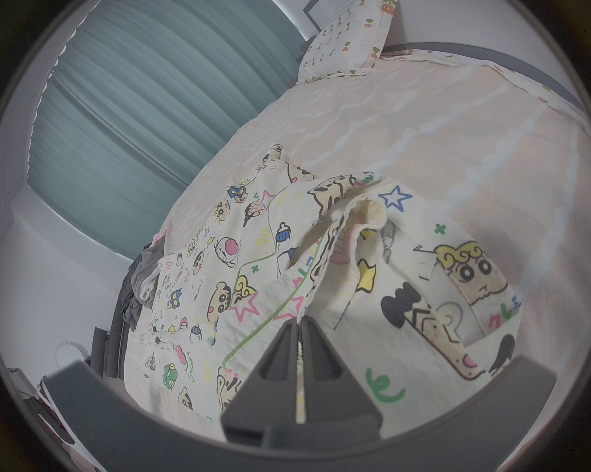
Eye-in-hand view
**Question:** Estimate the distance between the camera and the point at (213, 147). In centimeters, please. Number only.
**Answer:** 123.7

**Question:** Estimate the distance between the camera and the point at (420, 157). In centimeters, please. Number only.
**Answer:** 11.2

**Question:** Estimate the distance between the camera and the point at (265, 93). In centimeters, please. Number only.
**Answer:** 104.7

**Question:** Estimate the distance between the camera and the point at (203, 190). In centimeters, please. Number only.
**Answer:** 59.9

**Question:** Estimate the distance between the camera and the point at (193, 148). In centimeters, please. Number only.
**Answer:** 117.3

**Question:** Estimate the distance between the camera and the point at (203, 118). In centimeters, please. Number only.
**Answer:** 103.7

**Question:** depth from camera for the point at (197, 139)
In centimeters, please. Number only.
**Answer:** 113.5

